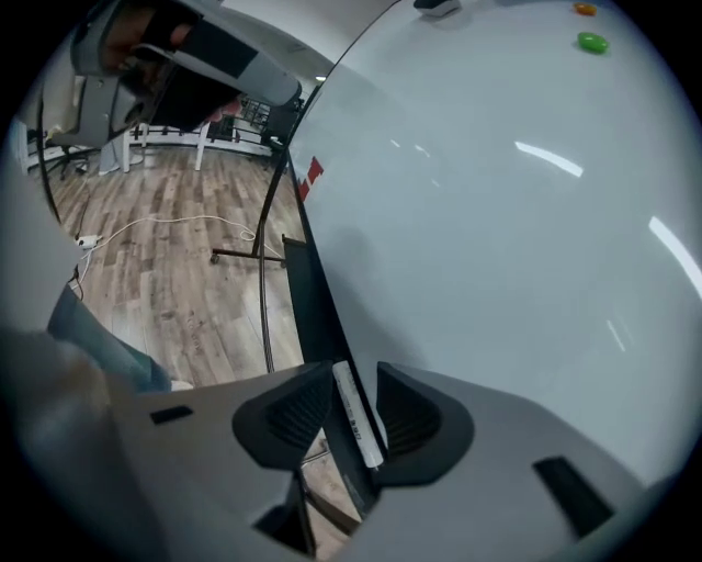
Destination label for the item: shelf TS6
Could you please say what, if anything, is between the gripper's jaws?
A slim white marker-like stick with dark printing is between the jaws.

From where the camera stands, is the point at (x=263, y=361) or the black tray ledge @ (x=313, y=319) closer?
black tray ledge @ (x=313, y=319)

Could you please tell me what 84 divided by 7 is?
It is 12.

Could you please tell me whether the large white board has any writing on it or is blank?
The visible part of the board is blank, with no writing on it.

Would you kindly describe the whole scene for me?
This is an indoor room with a wood-look floor, seen through a wide, round lens. A large glossy white surface fills the right side, with small orange and green items near the top, and the gripper's black-padded jaws are at the bottom. On the left, there is robotic-looking equipment, a white cable on the floor and some furniture in the background.

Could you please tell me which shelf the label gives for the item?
Shelf TS6

